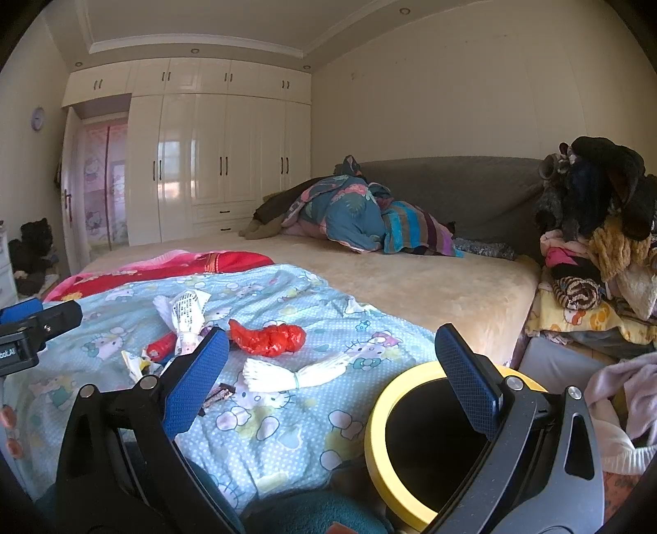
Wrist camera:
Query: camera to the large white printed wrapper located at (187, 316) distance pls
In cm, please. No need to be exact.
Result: 31 centimeters
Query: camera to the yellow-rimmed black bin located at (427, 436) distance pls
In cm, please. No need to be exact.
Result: 22 centimeters
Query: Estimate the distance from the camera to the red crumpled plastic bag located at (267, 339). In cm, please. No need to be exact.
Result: 37 centimeters
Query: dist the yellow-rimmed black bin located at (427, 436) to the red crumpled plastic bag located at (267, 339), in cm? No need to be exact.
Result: 26 centimeters
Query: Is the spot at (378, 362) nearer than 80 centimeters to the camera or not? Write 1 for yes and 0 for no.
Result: 1
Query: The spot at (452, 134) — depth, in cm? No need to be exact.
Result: 161 centimeters
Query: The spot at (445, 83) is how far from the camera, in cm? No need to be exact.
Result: 152 centimeters
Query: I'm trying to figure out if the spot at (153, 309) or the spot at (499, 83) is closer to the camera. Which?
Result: the spot at (153, 309)
